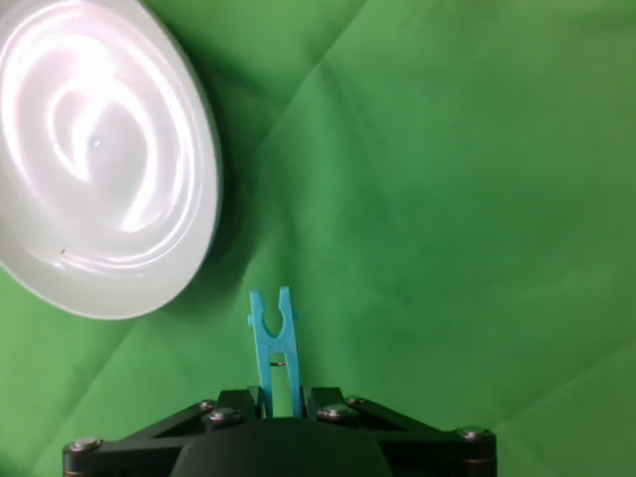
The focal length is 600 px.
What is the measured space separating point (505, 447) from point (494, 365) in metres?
0.045

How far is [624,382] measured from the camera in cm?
26.9

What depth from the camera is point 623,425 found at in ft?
0.903

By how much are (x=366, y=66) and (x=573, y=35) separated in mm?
82

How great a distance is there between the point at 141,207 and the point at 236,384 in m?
0.120

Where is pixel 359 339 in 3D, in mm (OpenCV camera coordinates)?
(22, 53, 315)

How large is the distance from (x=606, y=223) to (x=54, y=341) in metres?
0.354

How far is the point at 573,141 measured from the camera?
24.4 centimetres

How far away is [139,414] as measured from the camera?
406 millimetres

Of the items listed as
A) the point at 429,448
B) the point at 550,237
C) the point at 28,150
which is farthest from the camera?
the point at 28,150

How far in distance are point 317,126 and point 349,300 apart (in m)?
0.090

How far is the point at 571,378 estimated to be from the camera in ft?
0.910

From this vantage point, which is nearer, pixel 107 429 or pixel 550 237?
pixel 550 237

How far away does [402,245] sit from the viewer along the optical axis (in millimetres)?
288

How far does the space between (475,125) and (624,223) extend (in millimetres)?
71

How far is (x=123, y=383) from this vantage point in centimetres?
40.2

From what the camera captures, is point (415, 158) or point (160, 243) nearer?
point (415, 158)

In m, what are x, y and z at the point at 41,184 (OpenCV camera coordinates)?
(-0.170, -0.033, 0.361)

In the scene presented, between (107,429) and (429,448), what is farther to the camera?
(107,429)

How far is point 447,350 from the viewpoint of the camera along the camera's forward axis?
0.298 meters

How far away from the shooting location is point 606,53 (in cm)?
22.9

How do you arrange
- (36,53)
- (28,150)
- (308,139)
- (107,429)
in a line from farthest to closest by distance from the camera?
(107,429) > (28,150) > (36,53) > (308,139)

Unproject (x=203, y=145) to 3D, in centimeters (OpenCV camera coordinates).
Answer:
(-5.5, -4.5, 28.4)
